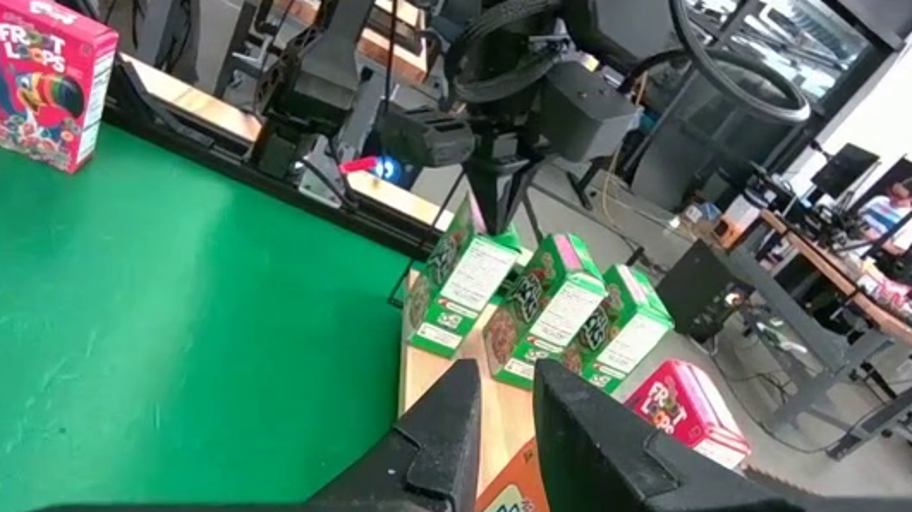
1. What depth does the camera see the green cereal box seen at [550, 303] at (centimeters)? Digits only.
44.6
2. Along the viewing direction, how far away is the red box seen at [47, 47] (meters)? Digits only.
0.418
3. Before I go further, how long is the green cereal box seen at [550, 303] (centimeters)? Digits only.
13.3
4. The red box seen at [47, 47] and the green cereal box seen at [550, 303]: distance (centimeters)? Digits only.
42.9
